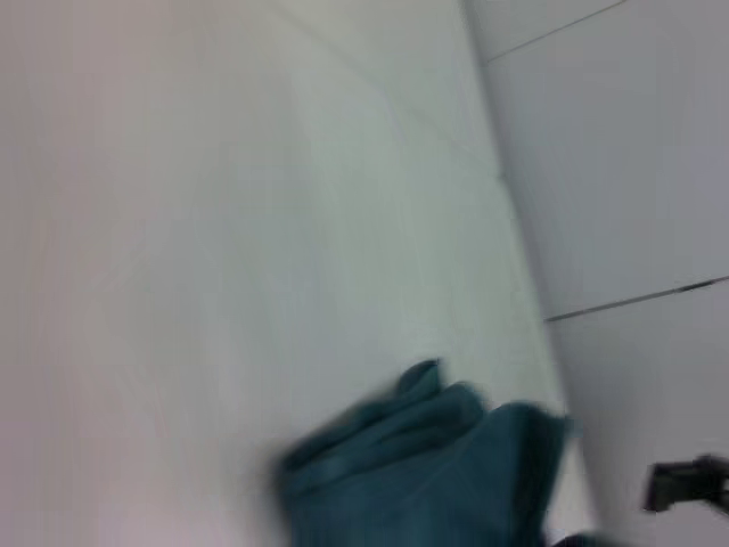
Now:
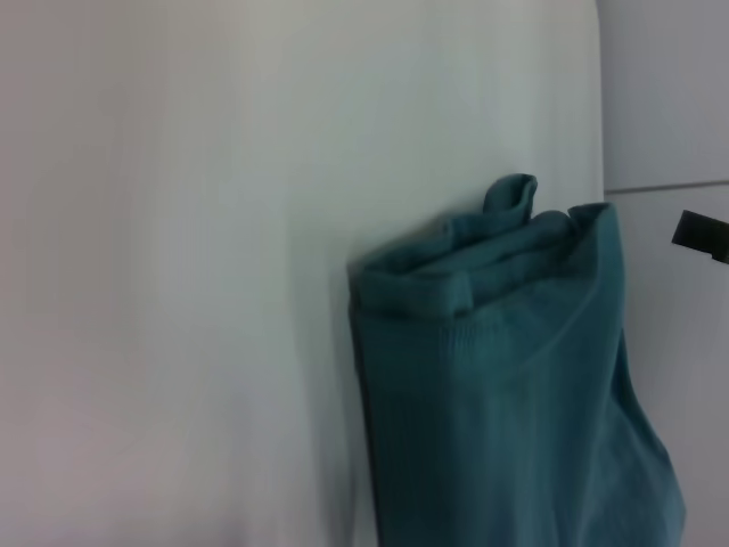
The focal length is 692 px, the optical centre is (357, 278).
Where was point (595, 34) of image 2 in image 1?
[505, 201]
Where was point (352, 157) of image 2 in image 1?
[273, 409]
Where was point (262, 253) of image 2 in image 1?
[218, 489]
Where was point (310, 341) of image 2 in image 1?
[255, 530]
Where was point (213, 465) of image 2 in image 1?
out of view
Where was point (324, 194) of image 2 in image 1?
[254, 440]
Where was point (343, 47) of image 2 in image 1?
[258, 349]
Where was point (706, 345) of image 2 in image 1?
[653, 439]
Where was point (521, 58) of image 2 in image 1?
[416, 270]
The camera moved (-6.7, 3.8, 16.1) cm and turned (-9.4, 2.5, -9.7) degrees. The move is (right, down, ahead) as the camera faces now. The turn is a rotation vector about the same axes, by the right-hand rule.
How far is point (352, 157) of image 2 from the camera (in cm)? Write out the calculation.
Match in image 1: (273, 409)
Lens distortion: small
Without the rotation = (273, 409) rotated by (9.4, -2.5, 9.7) degrees = (233, 277)
Disparity in y = 277 - 157 = 120 px
Pixels from centre = 277 - 278 = -1 px
Depth = (focal length × move down - pixels from centre × move ahead) / disparity = (692 × 3.8 - (-1) × 16.1) / 120 = (2629.6 - (-16.1)) / 120 = 2645.7 / 120 = 22.0 cm
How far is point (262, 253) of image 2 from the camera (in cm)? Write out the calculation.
Match in image 1: (218, 489)
Lens distortion: small
Without the rotation = (218, 489) rotated by (9.4, -2.5, 9.7) degrees = (168, 344)
Disparity in x = 168 - 262 = -94 px
Pixels from centre = 168 - 357 = -189 px
Depth = (focal length × move right - pixels from centre × move ahead) / disparity = (692 × (-6.7) - (-189) × 16.1) / (-94) = (-4636.4 - (-3042.9)) / (-94) = -1593.5 / (-94) = 17.0 cm
